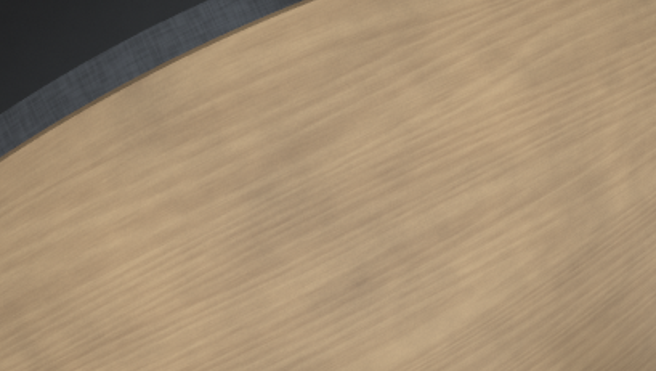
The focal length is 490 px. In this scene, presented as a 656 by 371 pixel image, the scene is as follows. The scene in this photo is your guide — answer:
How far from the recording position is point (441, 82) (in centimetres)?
18.3

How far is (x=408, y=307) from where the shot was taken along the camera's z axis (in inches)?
7.45

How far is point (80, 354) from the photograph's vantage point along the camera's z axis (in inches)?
6.54

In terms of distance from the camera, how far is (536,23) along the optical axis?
188 mm

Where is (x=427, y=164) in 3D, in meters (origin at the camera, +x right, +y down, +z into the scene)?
(0.038, -0.008, 0.185)

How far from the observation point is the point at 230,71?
16.8 cm

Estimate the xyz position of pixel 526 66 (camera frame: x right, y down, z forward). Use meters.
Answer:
(0.084, -0.051, 0.189)

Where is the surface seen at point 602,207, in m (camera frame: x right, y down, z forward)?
(0.130, 0.009, 0.204)

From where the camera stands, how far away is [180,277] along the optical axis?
6.74 inches

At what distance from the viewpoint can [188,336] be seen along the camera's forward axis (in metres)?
0.17

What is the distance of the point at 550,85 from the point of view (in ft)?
0.63

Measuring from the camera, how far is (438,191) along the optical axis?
0.19m
